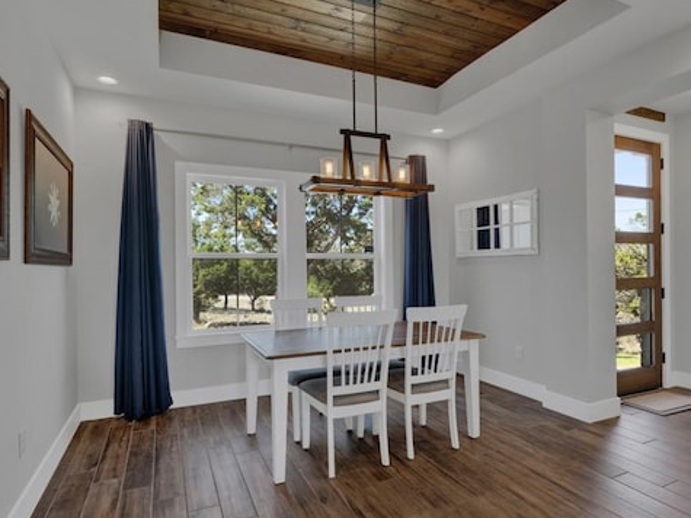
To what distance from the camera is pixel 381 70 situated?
158 inches

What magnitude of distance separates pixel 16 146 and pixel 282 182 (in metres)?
2.34

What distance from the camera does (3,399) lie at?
1.98 m

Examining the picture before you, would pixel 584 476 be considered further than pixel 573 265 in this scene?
No

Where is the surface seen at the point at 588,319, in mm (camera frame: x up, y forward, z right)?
(-463, 3323, 1862)

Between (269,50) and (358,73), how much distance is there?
0.80 meters

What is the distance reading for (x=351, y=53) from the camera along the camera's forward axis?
3.74m

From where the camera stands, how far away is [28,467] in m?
2.27

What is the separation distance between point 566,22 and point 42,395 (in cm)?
395

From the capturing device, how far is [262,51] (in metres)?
3.66

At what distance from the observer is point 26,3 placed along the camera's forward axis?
2561 mm

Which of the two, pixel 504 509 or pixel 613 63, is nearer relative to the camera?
pixel 504 509

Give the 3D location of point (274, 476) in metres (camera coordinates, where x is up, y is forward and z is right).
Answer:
(-1.25, 2.55, -0.41)

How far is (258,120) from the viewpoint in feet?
14.0

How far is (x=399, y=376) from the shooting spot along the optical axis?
3.06 m

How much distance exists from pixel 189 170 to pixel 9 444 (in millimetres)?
2596

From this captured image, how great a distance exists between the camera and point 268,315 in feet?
14.3

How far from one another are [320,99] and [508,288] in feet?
8.16

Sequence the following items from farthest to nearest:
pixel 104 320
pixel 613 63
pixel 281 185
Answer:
pixel 281 185
pixel 104 320
pixel 613 63

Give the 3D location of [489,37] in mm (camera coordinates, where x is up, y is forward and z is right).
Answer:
(1721, 3479, 1125)

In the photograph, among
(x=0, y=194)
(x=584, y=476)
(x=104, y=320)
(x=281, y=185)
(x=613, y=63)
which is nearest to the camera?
(x=0, y=194)

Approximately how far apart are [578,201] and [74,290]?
399 cm
